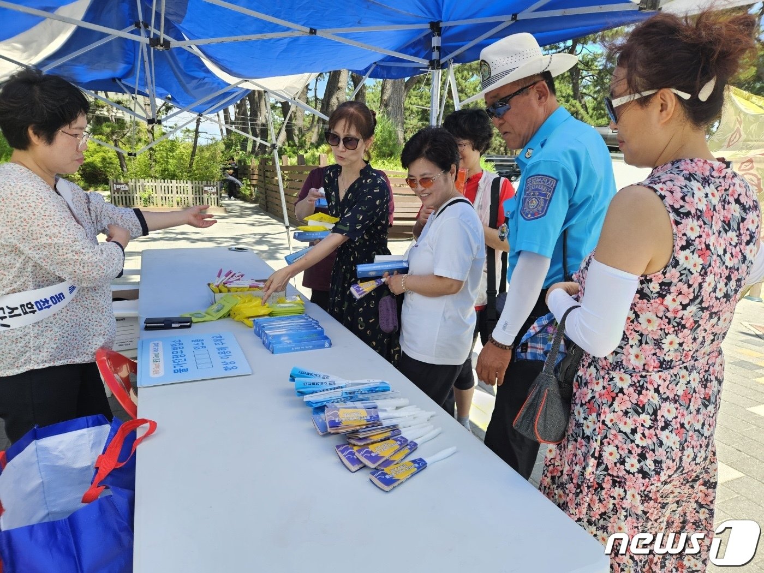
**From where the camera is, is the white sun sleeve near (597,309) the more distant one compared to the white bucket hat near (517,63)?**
no

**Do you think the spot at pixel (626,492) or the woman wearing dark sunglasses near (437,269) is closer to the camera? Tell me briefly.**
Going with the spot at pixel (626,492).

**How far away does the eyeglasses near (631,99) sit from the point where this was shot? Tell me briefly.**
About 1.32 metres.

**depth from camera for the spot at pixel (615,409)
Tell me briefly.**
Somewhere near 1.37 metres.

